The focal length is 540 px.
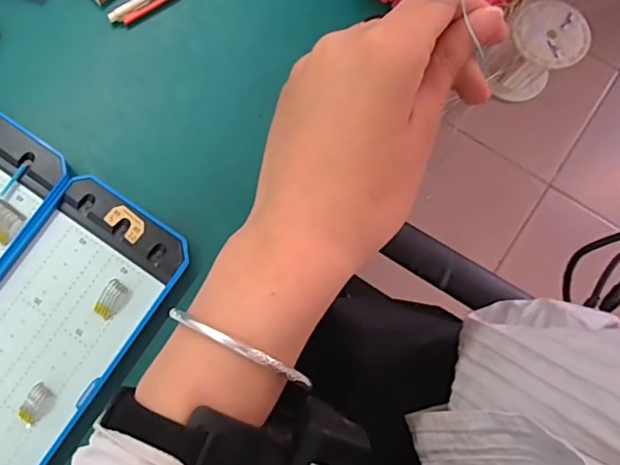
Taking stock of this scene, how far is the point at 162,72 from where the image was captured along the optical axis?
340mm

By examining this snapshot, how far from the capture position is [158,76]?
339mm

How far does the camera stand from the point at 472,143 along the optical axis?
47.30 inches

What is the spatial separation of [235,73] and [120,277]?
14.9cm

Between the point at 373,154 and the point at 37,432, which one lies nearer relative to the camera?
the point at 373,154

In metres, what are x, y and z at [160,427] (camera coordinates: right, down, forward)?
(-0.058, 0.075, 0.202)

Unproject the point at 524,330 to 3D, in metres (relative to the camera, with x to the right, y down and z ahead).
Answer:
(0.112, 0.053, 0.327)

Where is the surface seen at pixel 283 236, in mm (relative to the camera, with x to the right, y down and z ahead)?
(-12, 2, 220)

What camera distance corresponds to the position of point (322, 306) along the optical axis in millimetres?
223

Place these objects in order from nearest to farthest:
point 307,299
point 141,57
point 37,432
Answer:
point 307,299 → point 37,432 → point 141,57

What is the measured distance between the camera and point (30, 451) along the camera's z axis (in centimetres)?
27.1

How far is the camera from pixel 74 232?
30.0 cm

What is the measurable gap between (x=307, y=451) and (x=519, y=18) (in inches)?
43.84

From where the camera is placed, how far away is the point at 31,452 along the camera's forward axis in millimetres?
271

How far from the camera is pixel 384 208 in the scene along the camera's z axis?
0.231 metres

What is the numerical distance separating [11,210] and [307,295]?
0.194 metres

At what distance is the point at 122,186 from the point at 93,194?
2.0cm

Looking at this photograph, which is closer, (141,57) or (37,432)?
(37,432)

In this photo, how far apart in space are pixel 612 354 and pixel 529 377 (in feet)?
0.126

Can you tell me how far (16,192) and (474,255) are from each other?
998 mm

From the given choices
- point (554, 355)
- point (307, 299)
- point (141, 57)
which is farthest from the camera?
point (141, 57)

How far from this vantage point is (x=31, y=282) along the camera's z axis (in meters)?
0.291

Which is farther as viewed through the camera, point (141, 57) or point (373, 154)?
point (141, 57)
